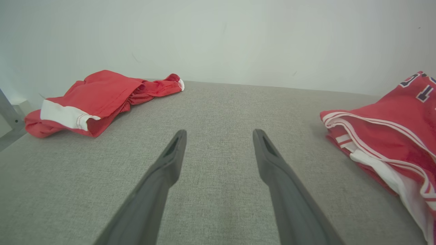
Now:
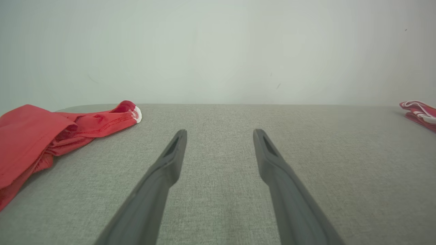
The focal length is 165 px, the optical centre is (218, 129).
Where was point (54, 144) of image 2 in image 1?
[132, 95]
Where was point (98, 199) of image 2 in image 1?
[166, 129]
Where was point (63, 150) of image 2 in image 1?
[136, 101]
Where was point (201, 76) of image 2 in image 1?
[227, 61]
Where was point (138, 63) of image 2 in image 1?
[176, 47]
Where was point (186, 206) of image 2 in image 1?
[224, 136]
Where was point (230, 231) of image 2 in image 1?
[252, 149]
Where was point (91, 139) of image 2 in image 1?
[152, 97]
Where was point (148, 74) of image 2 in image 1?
[183, 57]
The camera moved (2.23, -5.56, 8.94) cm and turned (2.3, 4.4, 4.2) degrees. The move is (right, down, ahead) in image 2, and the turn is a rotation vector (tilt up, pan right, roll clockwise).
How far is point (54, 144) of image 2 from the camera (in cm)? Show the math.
Match in image 1: (132, 95)
Lens distortion: too large to triangulate
Estimated depth ~ 19.4 cm
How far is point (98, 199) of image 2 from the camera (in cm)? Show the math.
Match in image 1: (166, 129)
Lens distortion: small
Without the rotation = (166, 129) rotated by (-2.3, -4.4, -4.2) degrees = (152, 140)
Parallax in y = 140 - 199 = -59 px
Pixels from centre = 140 - 129 = 11 px
Depth = (focal length * move down - pixels from centre * move ahead) / parallax = (165 * (-5.56) - 11 * 8.94) / (-59) = (-917.4 - 98.34) / (-59) = -1015.74 / (-59) = 17.2 cm
